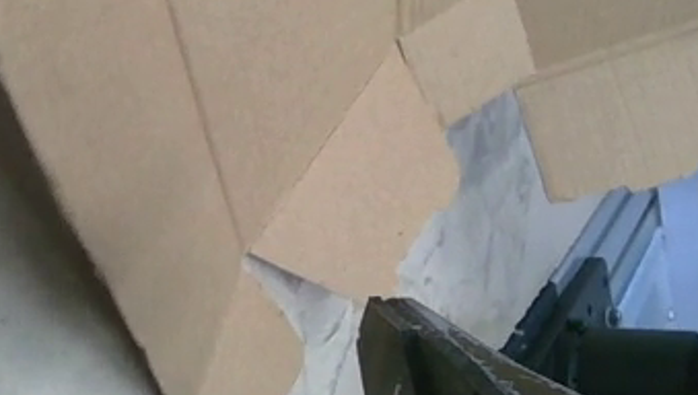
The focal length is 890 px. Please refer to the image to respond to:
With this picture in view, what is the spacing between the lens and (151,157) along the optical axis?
0.17 metres

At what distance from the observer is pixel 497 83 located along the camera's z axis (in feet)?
1.07

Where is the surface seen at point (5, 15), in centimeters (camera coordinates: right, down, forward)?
(-4.8, -2.6, 11.7)

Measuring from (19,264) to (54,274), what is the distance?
0.41 inches

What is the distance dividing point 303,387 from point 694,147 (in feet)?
0.59

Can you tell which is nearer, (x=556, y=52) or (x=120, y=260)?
(x=120, y=260)

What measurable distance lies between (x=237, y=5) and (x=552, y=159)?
0.20m

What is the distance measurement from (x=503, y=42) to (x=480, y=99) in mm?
21

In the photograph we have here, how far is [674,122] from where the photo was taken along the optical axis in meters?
0.35

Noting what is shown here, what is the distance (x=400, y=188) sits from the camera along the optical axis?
306mm

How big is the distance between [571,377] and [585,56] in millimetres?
179

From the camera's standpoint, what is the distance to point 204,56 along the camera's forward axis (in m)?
0.18

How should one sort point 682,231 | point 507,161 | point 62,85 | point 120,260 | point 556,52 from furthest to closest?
point 682,231, point 507,161, point 556,52, point 120,260, point 62,85

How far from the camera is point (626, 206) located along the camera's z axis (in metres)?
0.66

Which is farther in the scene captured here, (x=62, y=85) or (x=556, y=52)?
(x=556, y=52)

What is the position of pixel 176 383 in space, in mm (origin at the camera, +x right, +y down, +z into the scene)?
(-42, 45, 211)

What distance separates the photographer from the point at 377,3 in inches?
9.91

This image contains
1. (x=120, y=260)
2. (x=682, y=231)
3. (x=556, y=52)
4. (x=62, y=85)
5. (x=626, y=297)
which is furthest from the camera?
(x=682, y=231)

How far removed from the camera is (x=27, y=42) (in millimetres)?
123

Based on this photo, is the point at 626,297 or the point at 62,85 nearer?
the point at 62,85

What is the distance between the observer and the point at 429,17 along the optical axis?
290 millimetres

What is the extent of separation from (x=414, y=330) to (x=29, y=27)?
70mm

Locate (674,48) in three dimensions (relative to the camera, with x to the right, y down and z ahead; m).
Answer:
(0.116, -0.055, 0.347)
